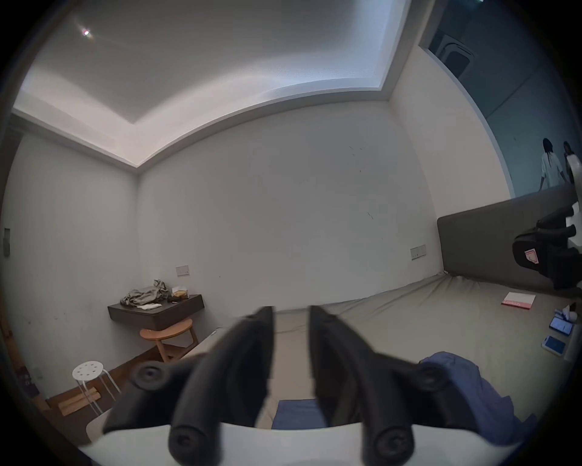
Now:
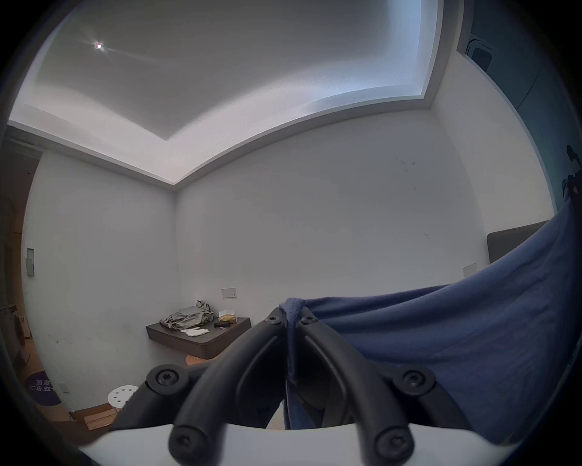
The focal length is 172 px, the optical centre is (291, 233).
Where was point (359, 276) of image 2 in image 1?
[302, 252]
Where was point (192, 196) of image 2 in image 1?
[154, 178]
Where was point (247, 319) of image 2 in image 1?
[199, 296]
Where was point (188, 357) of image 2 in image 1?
[142, 330]
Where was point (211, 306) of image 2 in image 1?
[166, 284]
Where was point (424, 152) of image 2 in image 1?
[376, 140]
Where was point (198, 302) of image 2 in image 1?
[155, 281]
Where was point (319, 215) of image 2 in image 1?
[265, 194]
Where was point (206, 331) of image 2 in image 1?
[159, 305]
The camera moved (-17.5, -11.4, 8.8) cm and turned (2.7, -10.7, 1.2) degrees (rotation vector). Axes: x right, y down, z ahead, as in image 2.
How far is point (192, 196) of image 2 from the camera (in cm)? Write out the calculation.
Same point in image 1: (154, 178)
Lens distortion: too large to triangulate
Depth by eye: about 182.6 cm
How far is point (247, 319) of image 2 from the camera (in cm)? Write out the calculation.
Same point in image 1: (199, 296)
Lens distortion: too large to triangulate
Depth by eye: about 142.6 cm
